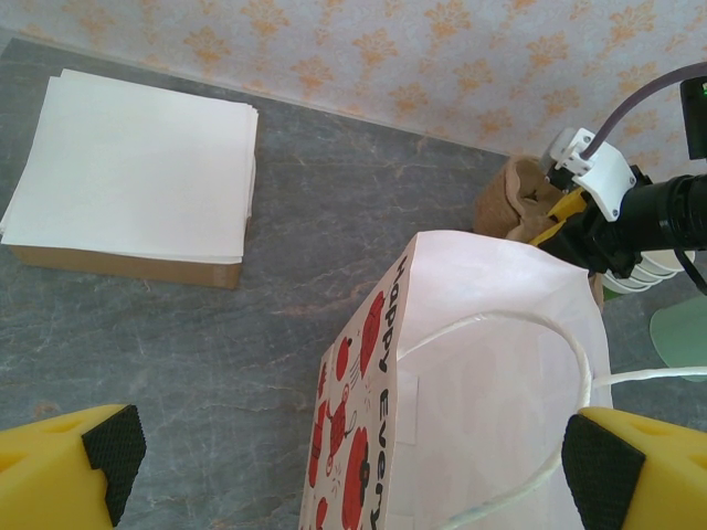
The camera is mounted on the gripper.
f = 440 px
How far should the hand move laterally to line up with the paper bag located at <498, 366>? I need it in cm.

Estimate: 10.9 centimeters to the right.

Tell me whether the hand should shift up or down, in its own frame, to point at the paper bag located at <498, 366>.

Move down.

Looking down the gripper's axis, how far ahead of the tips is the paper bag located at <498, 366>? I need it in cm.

19.2 centimeters or so.

